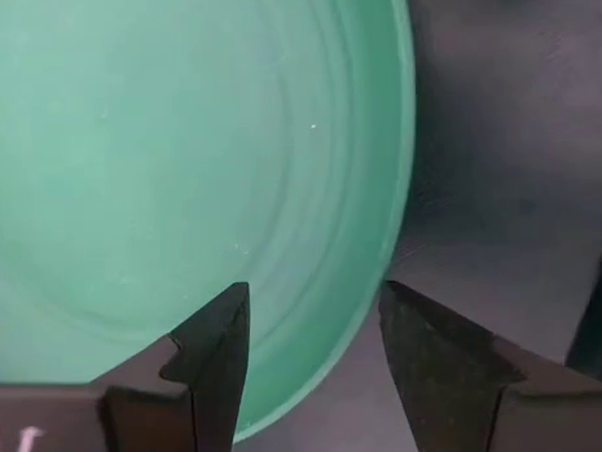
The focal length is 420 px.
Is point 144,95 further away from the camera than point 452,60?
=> yes
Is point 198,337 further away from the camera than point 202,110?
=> no
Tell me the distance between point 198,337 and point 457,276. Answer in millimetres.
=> 95 millimetres
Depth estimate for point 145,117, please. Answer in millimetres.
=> 148 millimetres
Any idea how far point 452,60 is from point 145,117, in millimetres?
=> 103 millimetres
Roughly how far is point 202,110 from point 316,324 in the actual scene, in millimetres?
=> 83 millimetres
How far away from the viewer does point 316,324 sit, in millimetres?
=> 145 millimetres
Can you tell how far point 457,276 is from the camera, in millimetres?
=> 138 millimetres
